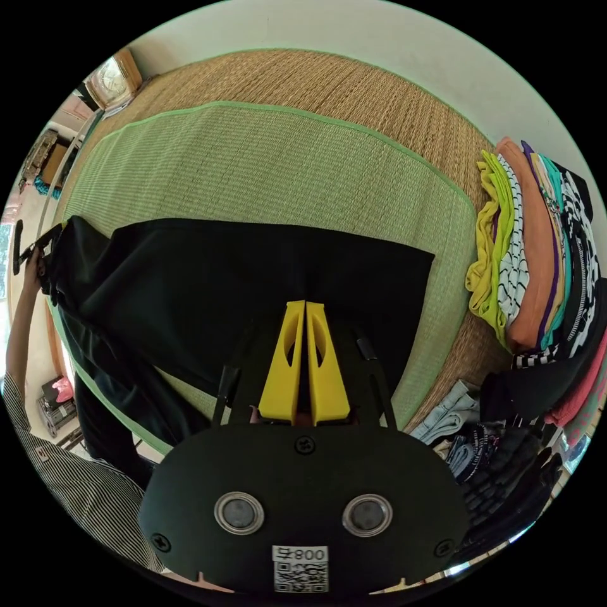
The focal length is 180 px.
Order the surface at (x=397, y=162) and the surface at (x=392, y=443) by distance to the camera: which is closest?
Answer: The surface at (x=392, y=443)
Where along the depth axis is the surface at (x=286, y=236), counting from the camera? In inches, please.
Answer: About 6.5 inches
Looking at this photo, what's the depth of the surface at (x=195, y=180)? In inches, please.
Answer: About 6.1 inches
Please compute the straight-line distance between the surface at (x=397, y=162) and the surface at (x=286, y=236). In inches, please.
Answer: About 6.4 inches
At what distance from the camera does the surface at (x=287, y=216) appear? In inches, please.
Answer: About 6.4 inches
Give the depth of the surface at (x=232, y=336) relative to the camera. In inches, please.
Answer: About 7.0 inches
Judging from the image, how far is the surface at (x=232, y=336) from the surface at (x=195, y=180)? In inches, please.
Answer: About 7.5 inches
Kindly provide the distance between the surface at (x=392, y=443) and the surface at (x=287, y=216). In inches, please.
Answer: About 7.3 inches
